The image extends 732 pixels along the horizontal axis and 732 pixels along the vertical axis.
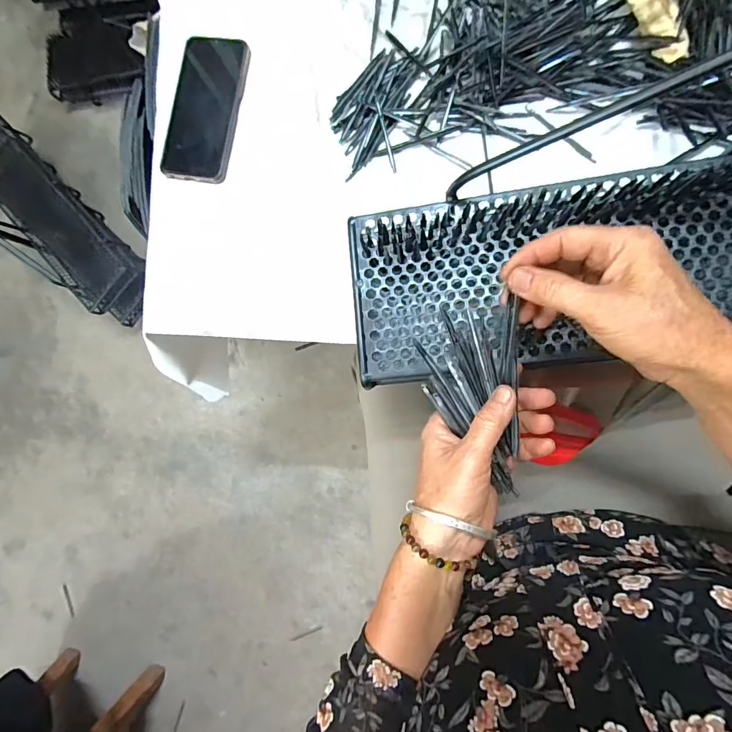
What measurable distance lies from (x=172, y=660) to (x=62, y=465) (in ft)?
1.938

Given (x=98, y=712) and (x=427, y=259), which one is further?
(x=98, y=712)

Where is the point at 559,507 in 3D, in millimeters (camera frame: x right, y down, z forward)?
(196, 143, 426)

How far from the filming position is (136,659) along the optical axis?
1.091 m

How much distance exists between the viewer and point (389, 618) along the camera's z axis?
0.938 feet

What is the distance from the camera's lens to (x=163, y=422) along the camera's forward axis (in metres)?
1.126

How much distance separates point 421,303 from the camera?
0.345 meters

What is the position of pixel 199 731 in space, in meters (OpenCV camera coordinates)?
(-0.424, 0.929, 1.073)

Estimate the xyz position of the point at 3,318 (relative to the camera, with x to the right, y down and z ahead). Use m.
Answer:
(-1.081, -0.143, 1.257)

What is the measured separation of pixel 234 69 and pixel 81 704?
1.434 meters

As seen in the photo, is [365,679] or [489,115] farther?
[489,115]

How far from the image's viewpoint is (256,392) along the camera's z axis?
112.1 cm

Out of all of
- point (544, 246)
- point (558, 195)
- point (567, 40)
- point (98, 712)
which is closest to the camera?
point (544, 246)

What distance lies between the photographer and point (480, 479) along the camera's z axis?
0.276m

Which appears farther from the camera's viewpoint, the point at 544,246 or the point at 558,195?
the point at 558,195

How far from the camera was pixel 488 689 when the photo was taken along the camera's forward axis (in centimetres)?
21.9

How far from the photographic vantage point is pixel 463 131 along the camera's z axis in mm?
434

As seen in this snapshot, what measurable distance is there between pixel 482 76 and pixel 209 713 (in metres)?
1.435

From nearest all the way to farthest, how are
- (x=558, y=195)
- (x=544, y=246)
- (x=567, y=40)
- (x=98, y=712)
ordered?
(x=544, y=246), (x=558, y=195), (x=567, y=40), (x=98, y=712)

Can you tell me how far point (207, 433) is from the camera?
1.137 metres

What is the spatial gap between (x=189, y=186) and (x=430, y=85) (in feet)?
0.934

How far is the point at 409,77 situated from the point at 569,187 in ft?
0.764

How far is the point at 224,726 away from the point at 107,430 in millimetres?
822
